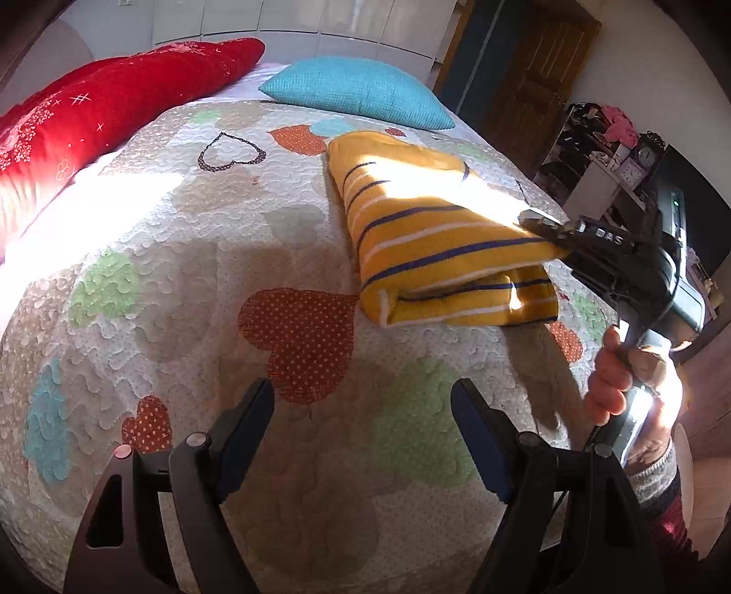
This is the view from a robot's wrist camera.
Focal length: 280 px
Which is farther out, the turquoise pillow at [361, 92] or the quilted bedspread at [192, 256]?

The farther one is the turquoise pillow.

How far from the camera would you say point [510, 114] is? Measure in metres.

2.12 metres from the camera.

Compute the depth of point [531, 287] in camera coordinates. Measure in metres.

Estimated at 0.25 metres.

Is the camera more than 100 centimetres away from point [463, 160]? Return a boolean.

False

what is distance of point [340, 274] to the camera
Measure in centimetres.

It's 24 centimetres away.

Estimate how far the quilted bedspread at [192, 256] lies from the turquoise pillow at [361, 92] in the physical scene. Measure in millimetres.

approx 497 millimetres

